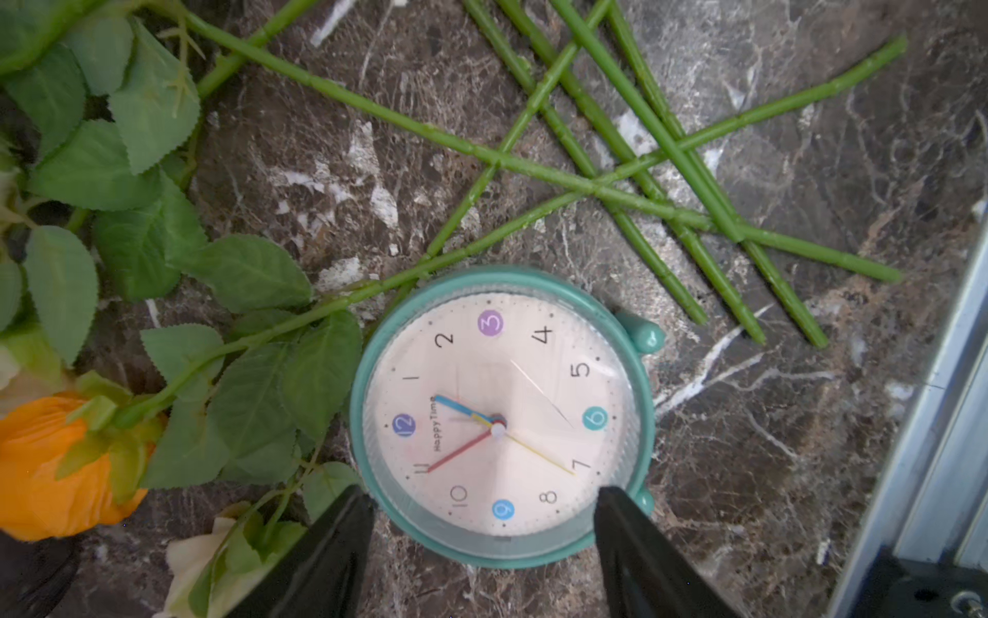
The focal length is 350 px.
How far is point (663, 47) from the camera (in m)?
0.14
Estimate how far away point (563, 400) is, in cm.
13.1
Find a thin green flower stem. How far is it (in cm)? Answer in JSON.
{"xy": [650, 88], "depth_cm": 13.9}
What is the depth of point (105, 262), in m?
0.17
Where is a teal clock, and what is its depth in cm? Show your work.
Location: (502, 415)
Endpoints: (350, 406), (654, 428)
Apparent size = √((654 − 350)² + (428 − 406)²) = 305 px
True size ≈ 11.7 cm
Depth = focal length × true size ÷ apparent size = 350 × 11.7 ÷ 305 = 13.4 cm
